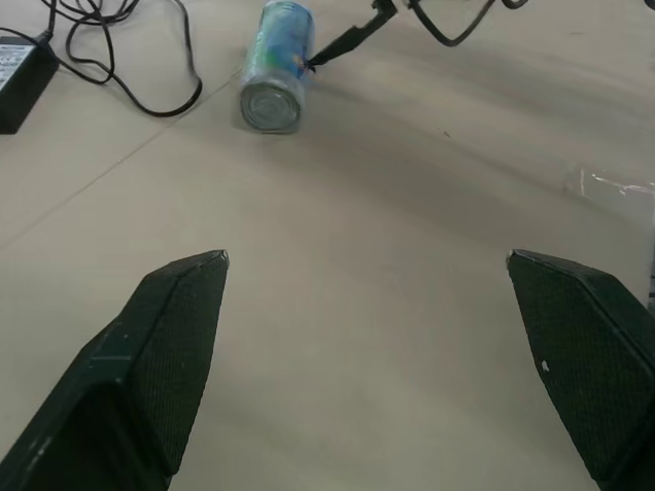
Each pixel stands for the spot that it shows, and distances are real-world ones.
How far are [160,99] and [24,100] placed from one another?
0.352 feet

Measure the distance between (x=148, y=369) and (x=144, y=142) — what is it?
309 millimetres

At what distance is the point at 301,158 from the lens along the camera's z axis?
1.064 ft

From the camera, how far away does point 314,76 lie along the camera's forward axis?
39.2 centimetres

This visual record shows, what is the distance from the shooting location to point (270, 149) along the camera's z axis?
329 mm

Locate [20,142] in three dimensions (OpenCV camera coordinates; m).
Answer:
(-0.243, -0.082, 0.317)

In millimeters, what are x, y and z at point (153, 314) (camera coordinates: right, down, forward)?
(-28, 11, 65)

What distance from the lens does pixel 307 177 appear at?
0.310m

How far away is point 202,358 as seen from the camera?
0.270ft

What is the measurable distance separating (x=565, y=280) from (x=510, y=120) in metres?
0.338

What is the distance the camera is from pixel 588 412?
0.069 meters

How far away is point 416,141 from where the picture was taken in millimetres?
342

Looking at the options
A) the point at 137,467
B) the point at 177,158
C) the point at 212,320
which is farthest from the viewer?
the point at 177,158

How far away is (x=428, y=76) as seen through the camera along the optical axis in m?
0.397

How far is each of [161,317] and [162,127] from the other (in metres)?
0.316

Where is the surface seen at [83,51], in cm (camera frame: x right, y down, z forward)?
(-23.8, -19.0, 39.2)

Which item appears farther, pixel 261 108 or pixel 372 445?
pixel 261 108

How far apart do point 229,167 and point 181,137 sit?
5.5cm

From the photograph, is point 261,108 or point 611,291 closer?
point 611,291

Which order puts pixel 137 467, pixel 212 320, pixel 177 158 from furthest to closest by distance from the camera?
pixel 177 158 → pixel 212 320 → pixel 137 467

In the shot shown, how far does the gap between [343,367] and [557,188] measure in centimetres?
23.0

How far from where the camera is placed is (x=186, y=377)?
74mm

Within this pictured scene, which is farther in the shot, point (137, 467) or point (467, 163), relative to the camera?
point (467, 163)
